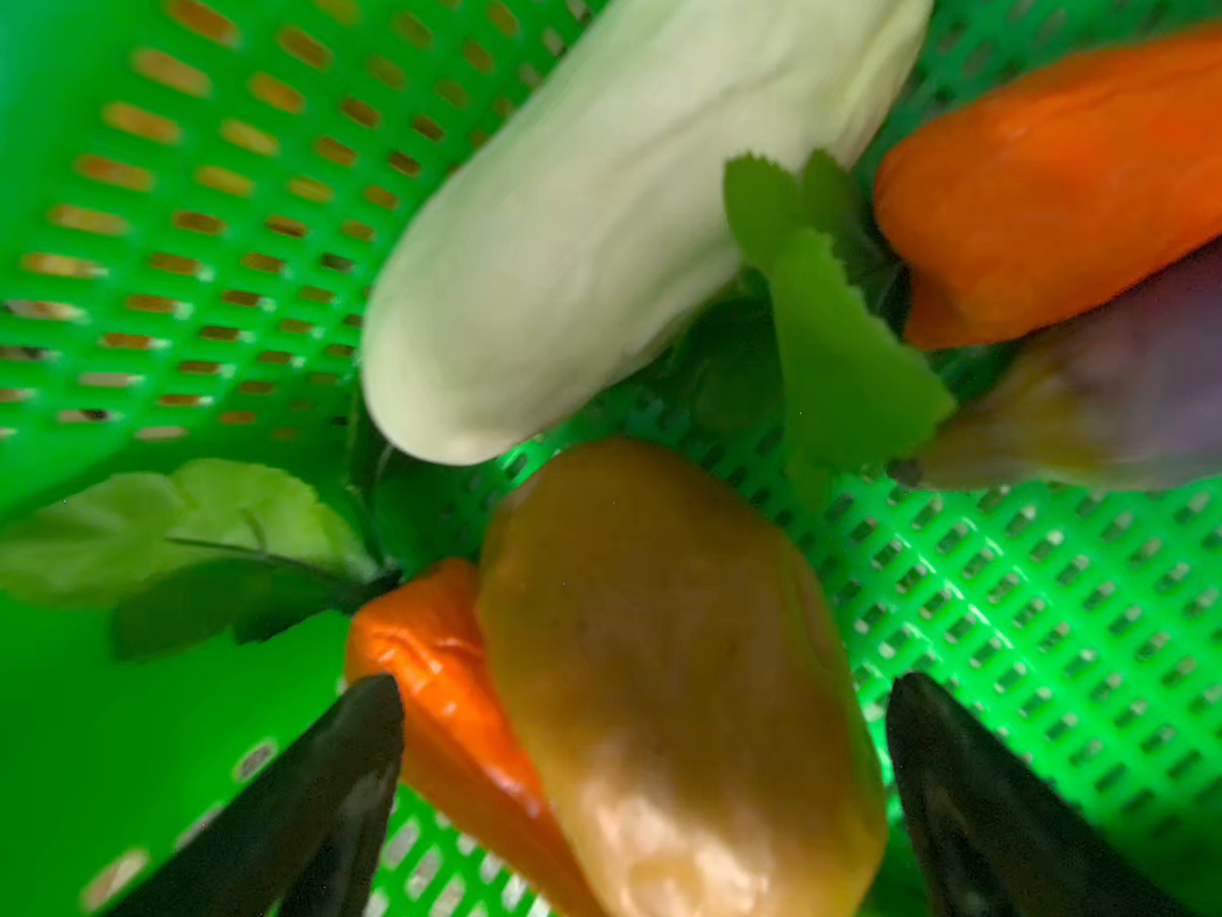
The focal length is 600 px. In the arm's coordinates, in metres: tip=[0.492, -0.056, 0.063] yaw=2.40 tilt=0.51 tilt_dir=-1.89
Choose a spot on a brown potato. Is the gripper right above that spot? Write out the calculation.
Brown potato: pixel (687, 684)
Spot straight below the gripper: (642, 715)
Offset right in the picture ~ 0.007 m
Offset up in the picture ~ 0.005 m
Picture right, in the arm's axes = (cos(yaw), sin(yaw)) = (cos(2.40), sin(2.40)) = (-0.737, 0.675)
Picture up, in the arm's axes = (-sin(yaw), cos(yaw)) = (-0.675, -0.737)
Move = offset right * picture right + offset up * picture up = 0.007 * (-0.737, 0.675) + 0.005 * (-0.675, -0.737) = (-0.009, 0.001) m
Goal = tip + move = (0.492, -0.056) + (-0.009, 0.001) = (0.483, -0.055) m
Distance to move = sqrt((-0.009)**2 + 0.001**2) = 0.009 m
Lined up (within 0.02 m)? 0.009 < 0.02, so yes
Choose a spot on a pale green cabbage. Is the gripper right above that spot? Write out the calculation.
Pale green cabbage: pixel (639, 176)
Spot straight below the gripper: (642, 715)
Offset right in the picture ~ 0.001 m
Offset up in the picture ~ 0.077 m
Picture right, in the arm's axes = (cos(yaw), sin(yaw)) = (cos(2.40), sin(2.40)) = (-0.737, 0.675)
Picture up, in the arm's axes = (-sin(yaw), cos(yaw)) = (-0.675, -0.737)
Move = offset right * picture right + offset up * picture up = 0.001 * (-0.737, 0.675) + 0.077 * (-0.675, -0.737) = (-0.053, -0.056) m
Goal = tip + move = (0.492, -0.056) + (-0.053, -0.056) = (0.439, -0.112) m
Distance to move = sqrt((-0.053)**2 + (-0.056)**2) = 0.077 m
Lined up (within 0.02 m)? 0.077 >= 0.02, so no
